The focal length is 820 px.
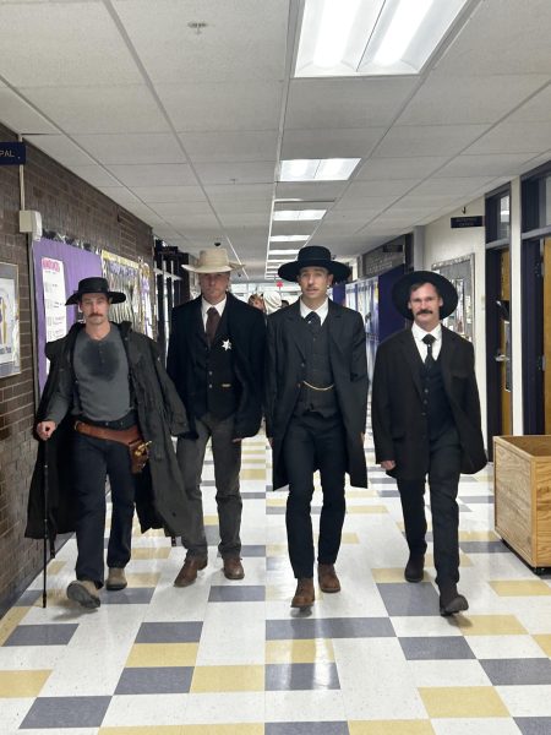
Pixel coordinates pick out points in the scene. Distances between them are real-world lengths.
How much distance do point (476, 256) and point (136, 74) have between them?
17.4 ft

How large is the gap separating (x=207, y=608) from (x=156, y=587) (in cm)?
43

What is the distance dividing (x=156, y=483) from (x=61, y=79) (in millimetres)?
1923

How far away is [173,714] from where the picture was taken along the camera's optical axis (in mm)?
2852

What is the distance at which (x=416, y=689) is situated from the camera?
3.02 metres

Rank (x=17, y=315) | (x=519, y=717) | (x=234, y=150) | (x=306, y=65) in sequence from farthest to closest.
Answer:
1. (x=234, y=150)
2. (x=17, y=315)
3. (x=306, y=65)
4. (x=519, y=717)

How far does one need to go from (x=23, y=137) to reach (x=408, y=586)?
325 centimetres

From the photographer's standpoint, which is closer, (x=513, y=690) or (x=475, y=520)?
(x=513, y=690)

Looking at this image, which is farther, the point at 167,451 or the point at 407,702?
the point at 167,451

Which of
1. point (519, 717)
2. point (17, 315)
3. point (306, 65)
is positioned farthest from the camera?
point (17, 315)

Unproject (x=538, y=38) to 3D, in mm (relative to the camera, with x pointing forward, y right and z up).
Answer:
(3312, 1060, 1327)

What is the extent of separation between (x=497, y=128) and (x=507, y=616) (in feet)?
9.22

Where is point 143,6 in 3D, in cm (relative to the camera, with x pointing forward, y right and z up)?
(286, -46, 126)

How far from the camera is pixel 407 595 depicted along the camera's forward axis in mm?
4004

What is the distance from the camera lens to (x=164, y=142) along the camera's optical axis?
198 inches

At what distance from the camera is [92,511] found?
397cm

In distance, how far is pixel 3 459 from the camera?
4.11 m

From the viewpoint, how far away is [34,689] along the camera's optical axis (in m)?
3.09

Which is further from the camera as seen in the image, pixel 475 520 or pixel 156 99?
pixel 475 520

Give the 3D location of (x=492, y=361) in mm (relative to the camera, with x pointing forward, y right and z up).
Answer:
(7914, 2096, 53)

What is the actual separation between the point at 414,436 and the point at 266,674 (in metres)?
1.27

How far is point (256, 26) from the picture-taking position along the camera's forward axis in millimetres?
3062

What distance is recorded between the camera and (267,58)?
3.45m
